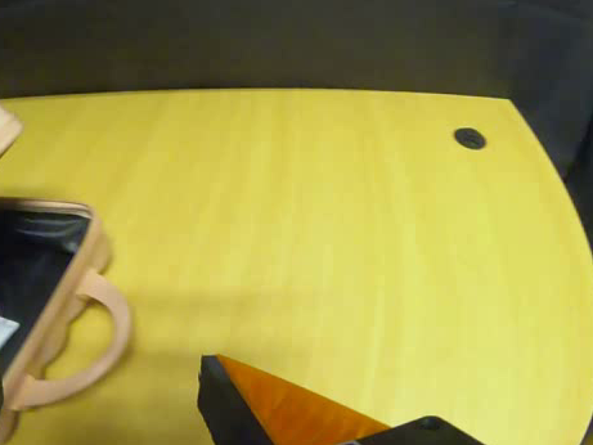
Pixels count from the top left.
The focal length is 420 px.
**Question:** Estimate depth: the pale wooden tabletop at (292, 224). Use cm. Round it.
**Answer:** around 50 centimeters

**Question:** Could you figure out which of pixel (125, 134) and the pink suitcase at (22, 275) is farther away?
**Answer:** pixel (125, 134)

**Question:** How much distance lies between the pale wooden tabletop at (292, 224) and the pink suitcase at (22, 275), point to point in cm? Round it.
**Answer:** around 33 centimeters

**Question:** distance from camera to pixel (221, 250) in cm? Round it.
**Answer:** around 47 centimeters

